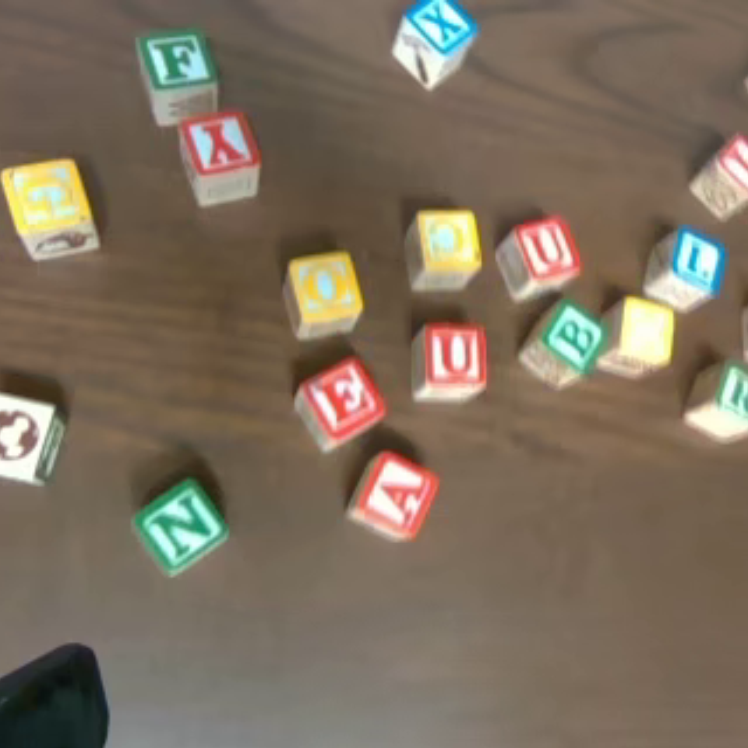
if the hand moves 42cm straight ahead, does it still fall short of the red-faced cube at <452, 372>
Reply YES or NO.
NO

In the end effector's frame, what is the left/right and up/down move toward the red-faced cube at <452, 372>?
Go 0.1cm to the left and 6.7cm down.

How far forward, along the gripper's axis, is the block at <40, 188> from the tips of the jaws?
About 26.5cm.

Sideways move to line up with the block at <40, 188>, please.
Best guess: 17.9cm to the left.

